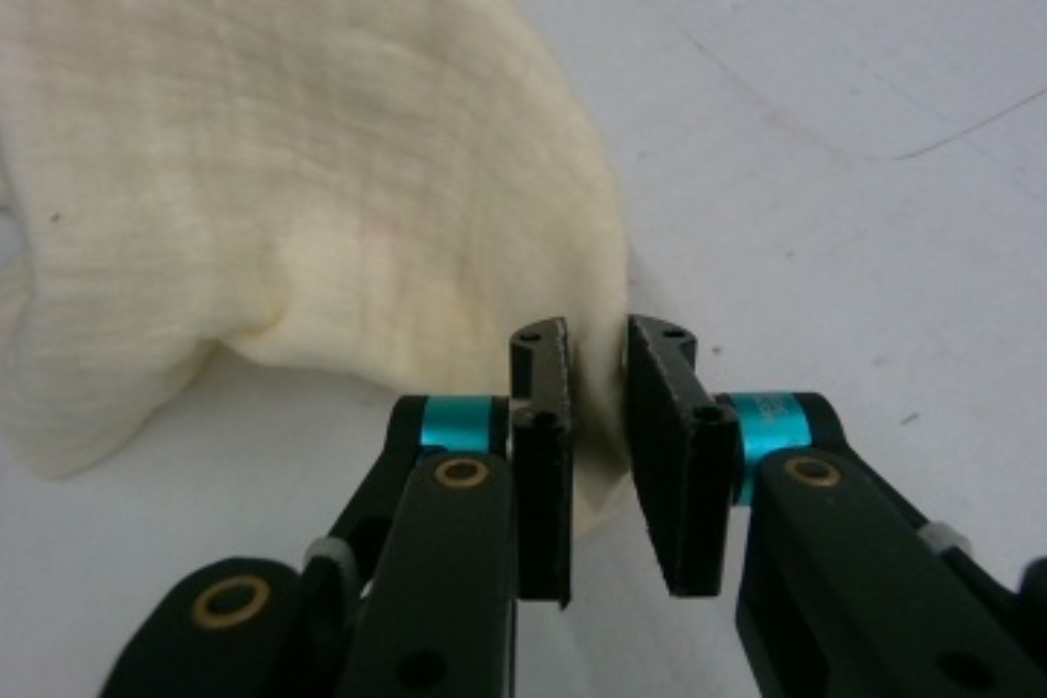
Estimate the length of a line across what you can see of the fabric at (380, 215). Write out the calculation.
Physical size ≈ 9.8 cm
Edge pixels: (24, 236), (616, 202)
Size in the image = √((616 − 24)² + (236 − 202)²) = 593 px
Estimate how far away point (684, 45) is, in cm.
20.1
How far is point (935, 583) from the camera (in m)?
0.052
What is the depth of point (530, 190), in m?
0.116
